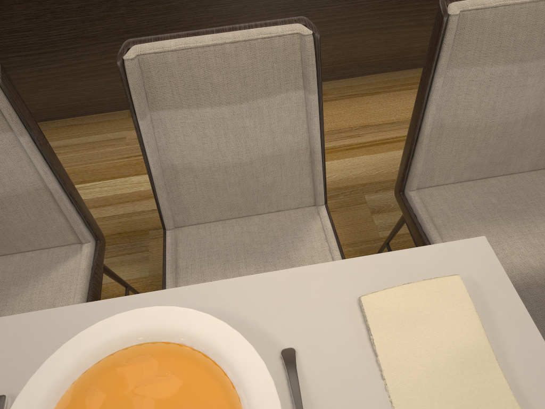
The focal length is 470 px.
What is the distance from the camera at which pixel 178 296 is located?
667 millimetres

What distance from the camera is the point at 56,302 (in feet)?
3.29

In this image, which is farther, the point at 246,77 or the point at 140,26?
the point at 140,26

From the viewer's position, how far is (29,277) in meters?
1.05

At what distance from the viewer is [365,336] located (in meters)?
0.61

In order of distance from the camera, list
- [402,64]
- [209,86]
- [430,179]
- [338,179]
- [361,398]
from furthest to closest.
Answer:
[402,64]
[338,179]
[430,179]
[209,86]
[361,398]

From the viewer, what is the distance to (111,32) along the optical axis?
1.89m

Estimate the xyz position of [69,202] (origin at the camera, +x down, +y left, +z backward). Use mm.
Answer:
(38, 443, -1029)

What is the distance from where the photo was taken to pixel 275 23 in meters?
0.87

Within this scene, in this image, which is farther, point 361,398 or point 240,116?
point 240,116

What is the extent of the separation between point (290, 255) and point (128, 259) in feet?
2.60

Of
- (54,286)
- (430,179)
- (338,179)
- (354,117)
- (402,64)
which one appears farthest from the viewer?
(402,64)

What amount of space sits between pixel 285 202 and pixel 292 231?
7 centimetres

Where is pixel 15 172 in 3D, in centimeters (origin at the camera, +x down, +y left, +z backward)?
(-3, 52, -95)

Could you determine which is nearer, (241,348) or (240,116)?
(241,348)

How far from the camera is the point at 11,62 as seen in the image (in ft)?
6.28

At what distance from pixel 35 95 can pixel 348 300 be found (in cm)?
188

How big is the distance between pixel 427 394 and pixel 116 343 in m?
0.39

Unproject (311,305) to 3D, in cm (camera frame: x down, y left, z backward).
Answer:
(17, -5, -65)

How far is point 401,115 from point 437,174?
95 cm

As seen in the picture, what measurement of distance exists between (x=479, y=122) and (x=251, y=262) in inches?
23.2

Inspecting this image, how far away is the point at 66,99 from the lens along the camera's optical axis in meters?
2.08

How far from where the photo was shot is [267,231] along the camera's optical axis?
110 cm
